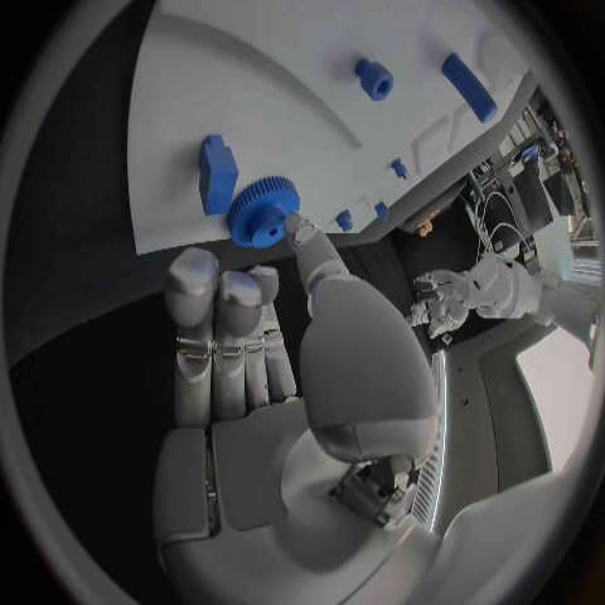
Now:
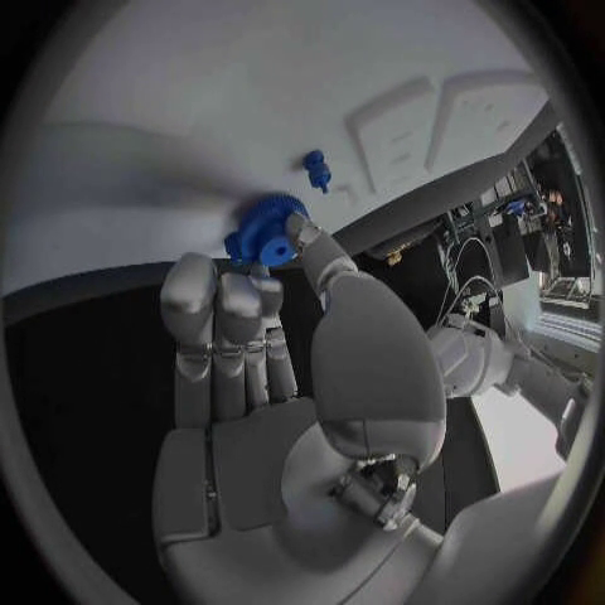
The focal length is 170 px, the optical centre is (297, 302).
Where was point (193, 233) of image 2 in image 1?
[327, 210]
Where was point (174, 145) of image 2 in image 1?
[353, 157]
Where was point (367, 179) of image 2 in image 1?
[415, 167]
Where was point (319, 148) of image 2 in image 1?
[399, 156]
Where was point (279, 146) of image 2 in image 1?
[385, 159]
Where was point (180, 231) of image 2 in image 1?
[323, 207]
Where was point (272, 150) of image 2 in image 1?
[382, 161]
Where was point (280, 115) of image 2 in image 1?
[391, 146]
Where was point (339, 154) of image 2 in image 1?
[406, 157]
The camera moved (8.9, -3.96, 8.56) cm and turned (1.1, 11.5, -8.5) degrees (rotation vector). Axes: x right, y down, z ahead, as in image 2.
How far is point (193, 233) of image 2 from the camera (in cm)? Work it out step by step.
In image 1: (327, 210)
Lens distortion: too large to triangulate
Depth by eye ~ 11.3 cm
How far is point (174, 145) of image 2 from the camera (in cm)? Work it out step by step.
In image 1: (353, 157)
Lens distortion: too large to triangulate
Depth by eye ~ 4.9 cm
